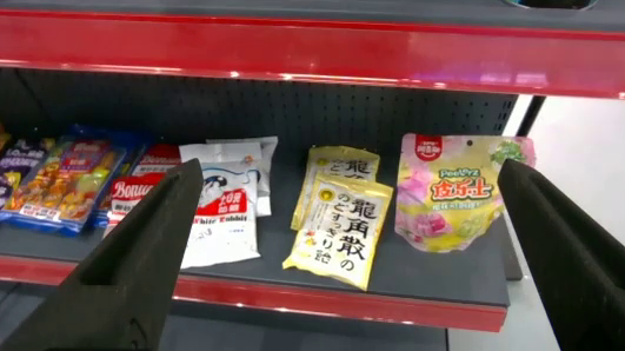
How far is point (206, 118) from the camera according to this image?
0.776 metres

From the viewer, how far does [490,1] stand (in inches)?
10.10

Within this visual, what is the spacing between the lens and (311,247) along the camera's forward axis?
1.980 feet

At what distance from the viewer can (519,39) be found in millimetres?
241

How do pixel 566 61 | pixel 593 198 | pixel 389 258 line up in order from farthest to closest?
pixel 593 198 > pixel 389 258 > pixel 566 61

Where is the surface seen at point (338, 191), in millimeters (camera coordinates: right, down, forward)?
(44, 28, 674)

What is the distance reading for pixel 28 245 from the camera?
661 millimetres

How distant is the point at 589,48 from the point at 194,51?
255 millimetres

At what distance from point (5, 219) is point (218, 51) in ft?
2.113

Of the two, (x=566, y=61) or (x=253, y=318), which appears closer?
(x=566, y=61)

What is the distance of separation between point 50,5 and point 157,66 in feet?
0.277

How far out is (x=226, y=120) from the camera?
2.538ft

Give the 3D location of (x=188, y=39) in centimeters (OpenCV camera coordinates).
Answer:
(-8.5, -9.4, 27.1)

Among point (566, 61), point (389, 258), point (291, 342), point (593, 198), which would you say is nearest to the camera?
point (566, 61)

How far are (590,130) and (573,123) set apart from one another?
0.062m

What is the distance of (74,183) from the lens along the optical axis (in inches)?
27.87

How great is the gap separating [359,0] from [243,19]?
79mm

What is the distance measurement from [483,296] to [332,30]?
0.489 metres

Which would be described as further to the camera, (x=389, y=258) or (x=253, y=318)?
(x=253, y=318)

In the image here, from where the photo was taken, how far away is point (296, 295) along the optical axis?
59.1 centimetres

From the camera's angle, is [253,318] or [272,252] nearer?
[272,252]

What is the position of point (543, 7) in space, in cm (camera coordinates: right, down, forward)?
(14.6, -10.7, 24.7)

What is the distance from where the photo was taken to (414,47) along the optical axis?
25.1cm
